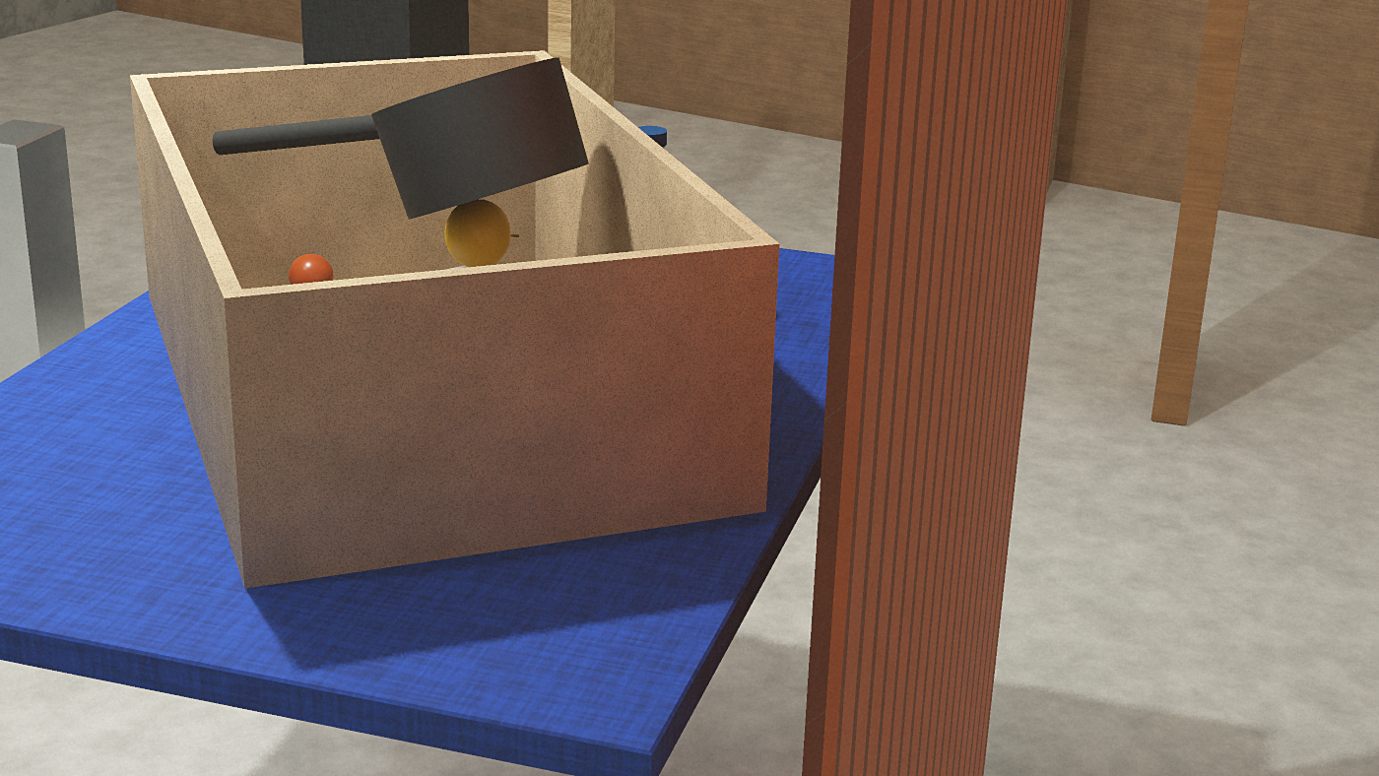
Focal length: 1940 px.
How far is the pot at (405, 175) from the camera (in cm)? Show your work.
Real span ≈ 9.6 cm
Endpoints: (390, 106), (414, 217)
Apparent span = √((414 - 390)² + (217 - 106)²) = 114 px
Distance from the camera = focal length × real span / apparent span = 1940 × 9.6 / 114 = 163.4 cm
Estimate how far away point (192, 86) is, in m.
1.808
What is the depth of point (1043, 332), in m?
3.786
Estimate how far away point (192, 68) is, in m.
5.435
